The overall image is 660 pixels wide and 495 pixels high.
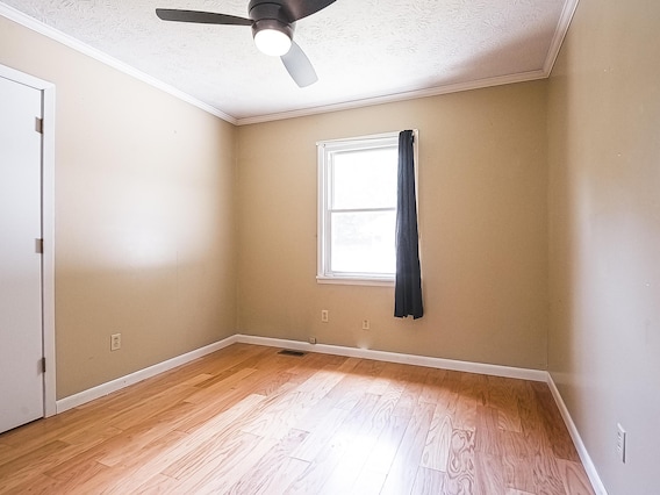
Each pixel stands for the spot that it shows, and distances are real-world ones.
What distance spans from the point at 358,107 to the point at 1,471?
3.64 m

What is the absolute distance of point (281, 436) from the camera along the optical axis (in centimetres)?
201

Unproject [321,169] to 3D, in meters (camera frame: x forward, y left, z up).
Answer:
(3.53, 0.09, 0.85)

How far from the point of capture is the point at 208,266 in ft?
11.8

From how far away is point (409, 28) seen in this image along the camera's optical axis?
218 centimetres

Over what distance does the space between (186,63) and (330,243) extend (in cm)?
205

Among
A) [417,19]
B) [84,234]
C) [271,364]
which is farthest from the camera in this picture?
[271,364]

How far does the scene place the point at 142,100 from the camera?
290 cm

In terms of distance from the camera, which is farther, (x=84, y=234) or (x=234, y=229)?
(x=234, y=229)

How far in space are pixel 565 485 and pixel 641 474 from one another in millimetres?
582

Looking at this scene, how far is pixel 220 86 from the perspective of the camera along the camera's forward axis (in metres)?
3.10

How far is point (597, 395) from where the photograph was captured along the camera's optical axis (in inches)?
58.5

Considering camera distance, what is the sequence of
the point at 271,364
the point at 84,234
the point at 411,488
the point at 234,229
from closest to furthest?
1. the point at 411,488
2. the point at 84,234
3. the point at 271,364
4. the point at 234,229

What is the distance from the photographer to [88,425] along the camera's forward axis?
218 cm

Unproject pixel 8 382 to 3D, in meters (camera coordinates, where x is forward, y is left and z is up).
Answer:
(2.11, 1.97, -0.83)

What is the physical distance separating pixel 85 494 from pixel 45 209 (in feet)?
5.68

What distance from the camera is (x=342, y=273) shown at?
3.51m

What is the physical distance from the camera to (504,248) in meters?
2.80

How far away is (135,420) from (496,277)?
2971mm

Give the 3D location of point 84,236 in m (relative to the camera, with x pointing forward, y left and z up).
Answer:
(2.48, 1.80, 0.08)

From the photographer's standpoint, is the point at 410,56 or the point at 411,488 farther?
the point at 410,56

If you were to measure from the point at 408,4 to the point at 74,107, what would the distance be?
2393mm

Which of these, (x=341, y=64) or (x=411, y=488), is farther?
(x=341, y=64)
